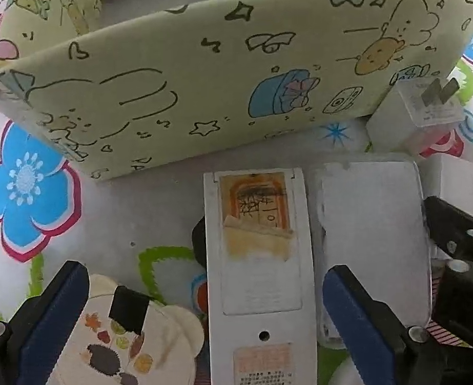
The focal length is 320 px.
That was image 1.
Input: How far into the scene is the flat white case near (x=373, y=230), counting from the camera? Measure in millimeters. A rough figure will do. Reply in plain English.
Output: About 129 millimetres from the camera.
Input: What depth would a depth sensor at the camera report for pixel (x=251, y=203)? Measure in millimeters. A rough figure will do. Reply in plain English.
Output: The depth is 133 millimetres.
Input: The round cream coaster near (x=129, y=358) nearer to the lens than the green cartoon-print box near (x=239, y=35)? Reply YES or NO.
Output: NO
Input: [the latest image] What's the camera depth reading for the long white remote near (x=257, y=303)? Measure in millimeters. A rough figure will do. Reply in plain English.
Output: The long white remote near (x=257, y=303) sits about 122 millimetres away.
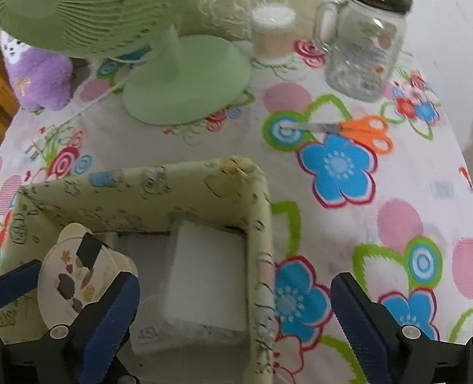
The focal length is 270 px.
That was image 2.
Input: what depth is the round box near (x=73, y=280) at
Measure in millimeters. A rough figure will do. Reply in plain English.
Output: Estimated at 147 millimetres.
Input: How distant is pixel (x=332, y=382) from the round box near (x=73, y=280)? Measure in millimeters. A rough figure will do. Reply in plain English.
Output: Close to 213 millimetres.
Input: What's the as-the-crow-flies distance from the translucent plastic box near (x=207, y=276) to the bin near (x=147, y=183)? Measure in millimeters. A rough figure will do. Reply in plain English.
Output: Straight line: 71 millimetres.
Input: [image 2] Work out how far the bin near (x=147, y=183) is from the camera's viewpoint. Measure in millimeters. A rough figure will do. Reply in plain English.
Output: 164 millimetres from the camera.
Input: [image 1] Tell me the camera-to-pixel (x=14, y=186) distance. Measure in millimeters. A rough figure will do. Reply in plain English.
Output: Somewhere near 162 millimetres.
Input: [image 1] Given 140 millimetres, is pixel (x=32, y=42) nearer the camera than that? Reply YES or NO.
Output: YES
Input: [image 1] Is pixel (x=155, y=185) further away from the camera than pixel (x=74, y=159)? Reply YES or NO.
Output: YES
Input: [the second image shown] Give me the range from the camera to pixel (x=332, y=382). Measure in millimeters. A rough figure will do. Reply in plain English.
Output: Estimated at 174 millimetres.
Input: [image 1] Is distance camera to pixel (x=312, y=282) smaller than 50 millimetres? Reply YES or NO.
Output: NO
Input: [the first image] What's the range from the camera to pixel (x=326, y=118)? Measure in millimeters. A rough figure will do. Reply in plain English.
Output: Roughly 161 millimetres from the viewpoint.
